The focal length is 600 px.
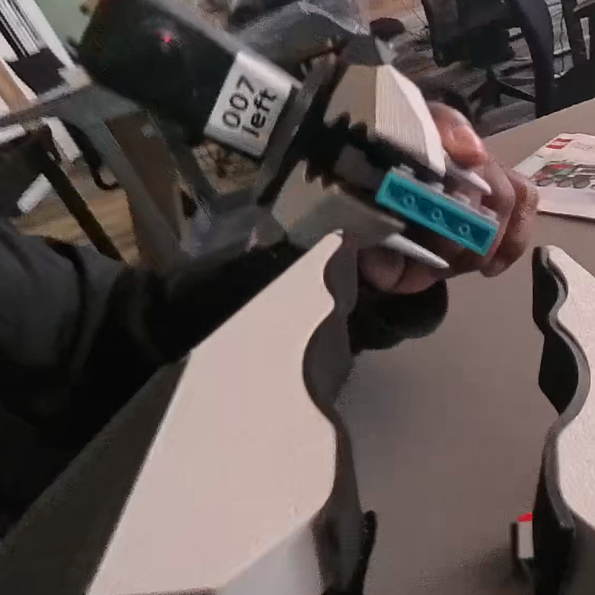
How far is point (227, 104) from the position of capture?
0.283m

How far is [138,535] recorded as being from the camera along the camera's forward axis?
0.075 meters

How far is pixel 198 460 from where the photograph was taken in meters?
0.083

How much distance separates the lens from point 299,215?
20.1 cm

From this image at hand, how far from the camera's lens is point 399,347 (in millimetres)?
395

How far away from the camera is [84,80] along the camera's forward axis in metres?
1.976
